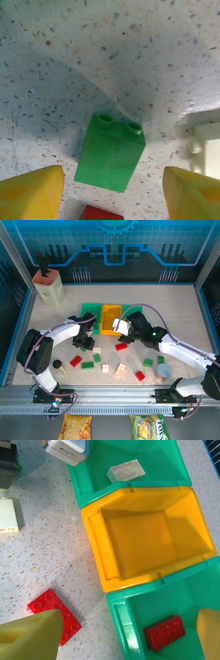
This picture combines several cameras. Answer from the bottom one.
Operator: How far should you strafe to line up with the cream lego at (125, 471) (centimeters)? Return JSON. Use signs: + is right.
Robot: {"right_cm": -0.5}
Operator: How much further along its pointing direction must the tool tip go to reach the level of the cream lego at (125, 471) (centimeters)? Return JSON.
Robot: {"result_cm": 27.1}
